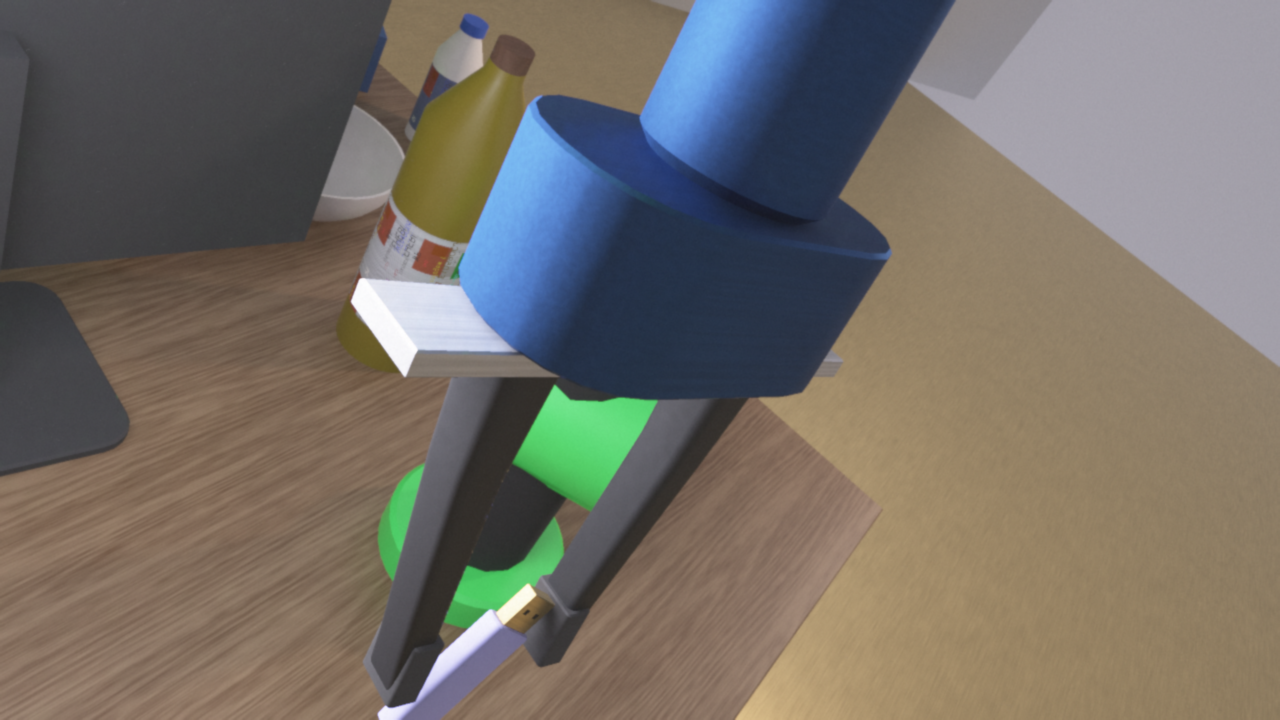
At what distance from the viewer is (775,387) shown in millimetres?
218

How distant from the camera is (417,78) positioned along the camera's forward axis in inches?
103.04

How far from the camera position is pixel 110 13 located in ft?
1.79

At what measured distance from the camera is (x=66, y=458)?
66.6cm

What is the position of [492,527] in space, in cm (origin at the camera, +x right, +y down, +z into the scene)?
(-10.5, 11.9, 69.8)

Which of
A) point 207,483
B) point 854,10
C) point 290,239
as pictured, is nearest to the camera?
point 854,10

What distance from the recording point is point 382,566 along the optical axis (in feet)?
2.40

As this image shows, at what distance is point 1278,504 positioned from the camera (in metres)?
3.41

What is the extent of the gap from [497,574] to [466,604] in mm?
36

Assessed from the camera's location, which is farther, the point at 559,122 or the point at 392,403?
the point at 392,403

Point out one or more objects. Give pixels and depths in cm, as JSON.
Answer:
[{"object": "bottle", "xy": [441, 188], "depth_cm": 76.0}]

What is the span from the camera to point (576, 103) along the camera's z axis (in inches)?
7.89

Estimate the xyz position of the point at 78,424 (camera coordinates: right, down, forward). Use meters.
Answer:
(-0.389, 0.045, 0.683)

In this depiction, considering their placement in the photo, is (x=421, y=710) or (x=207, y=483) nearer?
(x=421, y=710)

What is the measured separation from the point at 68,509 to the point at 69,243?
17.4cm

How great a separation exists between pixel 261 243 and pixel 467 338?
0.63 m

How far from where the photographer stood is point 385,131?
1036 mm

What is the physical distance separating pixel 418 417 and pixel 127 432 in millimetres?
232
